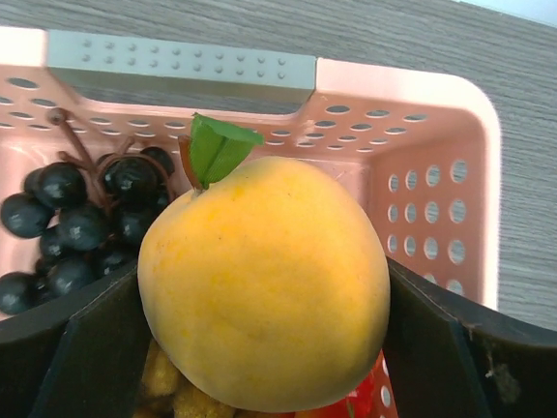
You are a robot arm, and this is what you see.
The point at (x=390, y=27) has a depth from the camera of 21.3 cm.
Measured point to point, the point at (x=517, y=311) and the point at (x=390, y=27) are 18.0 cm apart.
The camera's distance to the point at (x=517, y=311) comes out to 22.4 cm.
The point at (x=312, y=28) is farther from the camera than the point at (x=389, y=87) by 8.2 cm.
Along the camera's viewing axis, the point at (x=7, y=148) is 17.5 cm out.
